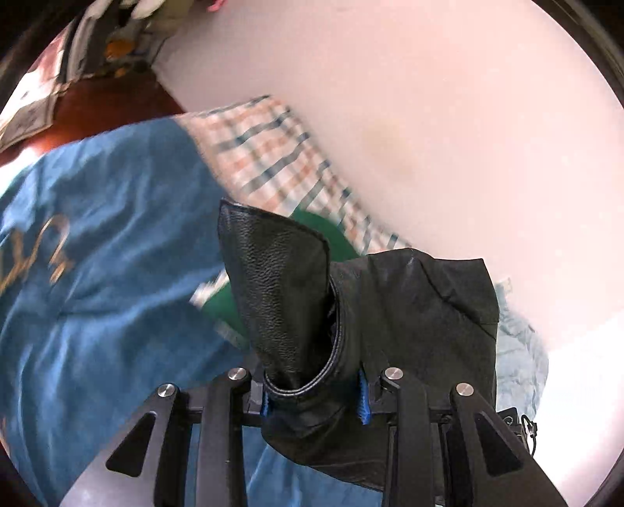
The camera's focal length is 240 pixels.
Taking depth into account, point column 449, row 144 and point column 221, row 119 are 35 inches apart.
As for point column 137, row 96 and point column 424, row 103, the farther away is point column 137, row 96.
As far as I can tell, point column 386, row 154 is 37 inches from the camera.
Point column 474, row 195 sits 35 inches from the camera.
Point column 221, row 119 is at a depth of 24 inches.
Point column 449, row 144 sits 31 inches from the camera.
